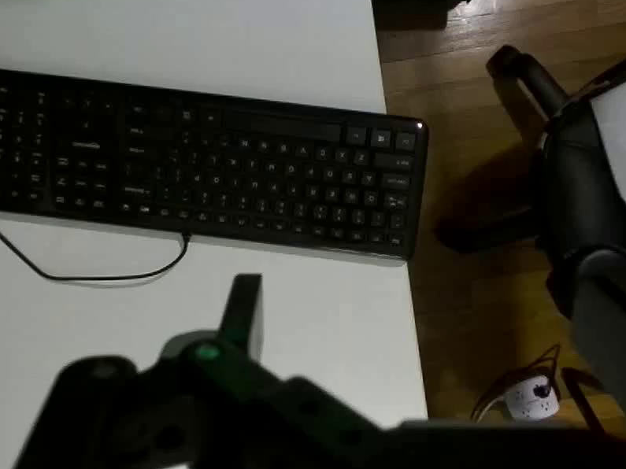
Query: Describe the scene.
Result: A black wired keyboard lies upside down to the camera on a white table. To the right is a wooden floor with part of a black chair or similar dark furniture and a white power outlet block. Dark, blurry gripper parts show at the bottom of the view.
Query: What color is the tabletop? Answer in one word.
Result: White
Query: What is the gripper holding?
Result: Nothing.
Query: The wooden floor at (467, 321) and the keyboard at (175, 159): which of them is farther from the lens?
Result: It would be the wooden floor.
